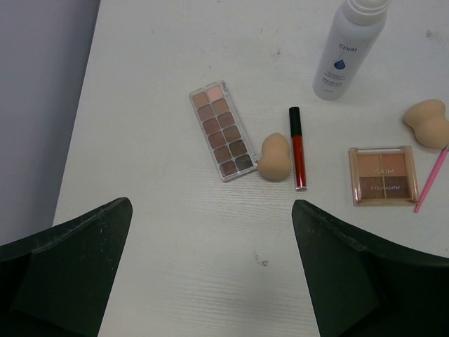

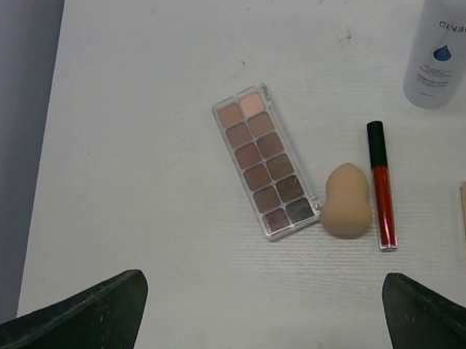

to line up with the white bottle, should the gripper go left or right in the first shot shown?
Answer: Right.
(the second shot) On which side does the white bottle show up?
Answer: Right.
